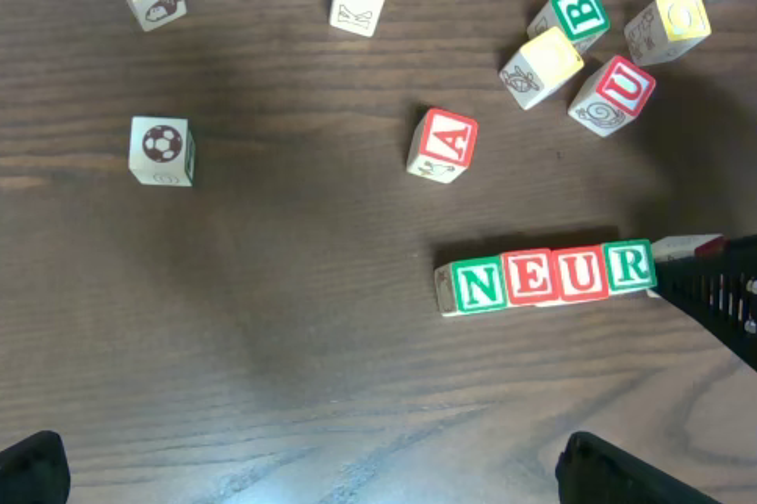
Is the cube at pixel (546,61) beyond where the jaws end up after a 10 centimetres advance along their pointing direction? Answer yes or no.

yes

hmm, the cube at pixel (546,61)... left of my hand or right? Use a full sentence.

Relative to the gripper, the cube at pixel (546,61) is on the right.

